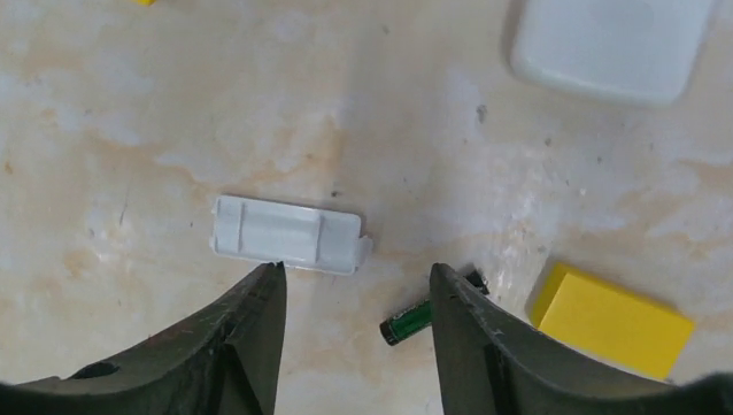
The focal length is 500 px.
the point at (579, 304) behind the point at (492, 310) (depth) (millimeters)	69
distance from camera to the point at (561, 353) (millimeters)	83
depth diff the point at (52, 292) - the point at (562, 137) (millimeters)	28
the point at (598, 173) ↔ the point at (579, 304) distance (millimeters)	47
the point at (598, 173) depth (from camera) (millimeters)	177
estimated depth of the point at (89, 66) (millimeters)	183
the point at (89, 66) → the point at (492, 310) length (millimeters)	169
